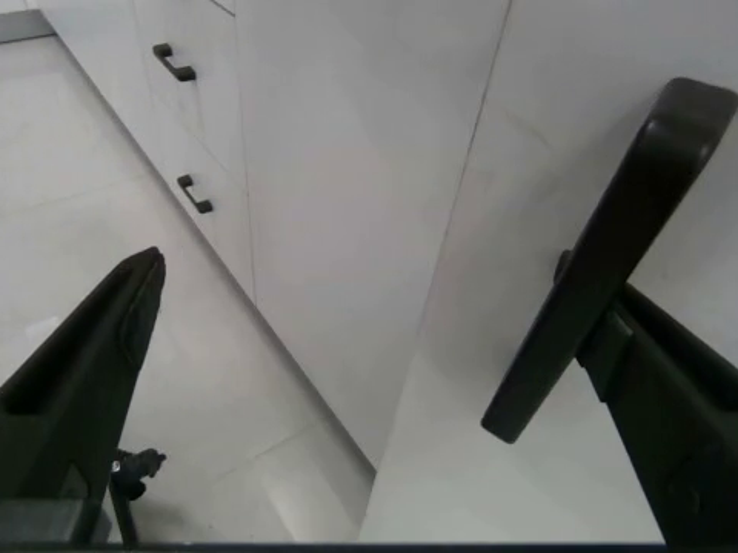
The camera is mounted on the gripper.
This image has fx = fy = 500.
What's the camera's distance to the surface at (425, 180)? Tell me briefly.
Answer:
Looks like 35.7 cm.
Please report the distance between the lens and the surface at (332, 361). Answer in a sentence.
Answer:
That's 63.3 cm.
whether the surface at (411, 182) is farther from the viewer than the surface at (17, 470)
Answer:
yes
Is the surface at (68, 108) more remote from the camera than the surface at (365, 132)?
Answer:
yes
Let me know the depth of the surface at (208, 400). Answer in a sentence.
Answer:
Its depth is about 78.4 cm.
